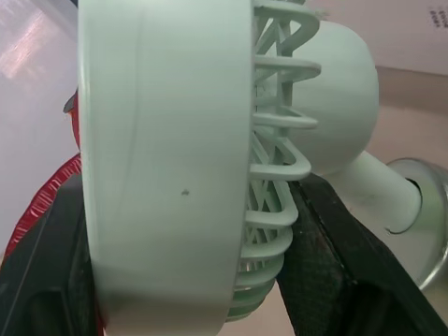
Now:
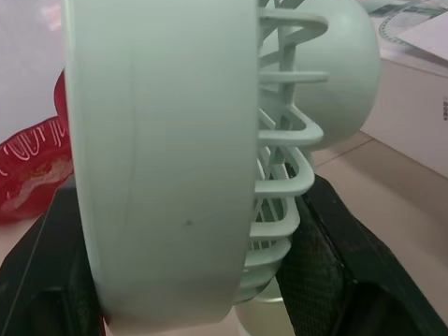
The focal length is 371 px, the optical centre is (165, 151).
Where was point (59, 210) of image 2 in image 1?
on the gripper
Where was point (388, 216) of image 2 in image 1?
[419, 138]
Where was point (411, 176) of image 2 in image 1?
[422, 91]
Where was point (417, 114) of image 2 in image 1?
[407, 32]
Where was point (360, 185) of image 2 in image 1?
[378, 118]
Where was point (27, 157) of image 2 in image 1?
hidden
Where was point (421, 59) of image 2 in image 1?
out of view
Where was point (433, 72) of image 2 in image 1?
out of view
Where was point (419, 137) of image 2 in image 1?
[416, 52]
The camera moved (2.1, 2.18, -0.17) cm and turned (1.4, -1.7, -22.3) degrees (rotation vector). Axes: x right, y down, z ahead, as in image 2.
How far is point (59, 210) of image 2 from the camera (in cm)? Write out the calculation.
Match in image 1: it moves with the camera, so can't triangulate
Depth by eye ≈ 6.8 cm
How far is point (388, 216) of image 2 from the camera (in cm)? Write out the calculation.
Match in image 1: (419, 138)
Lens distortion: too large to triangulate
Depth by eye ≈ 25.3 cm
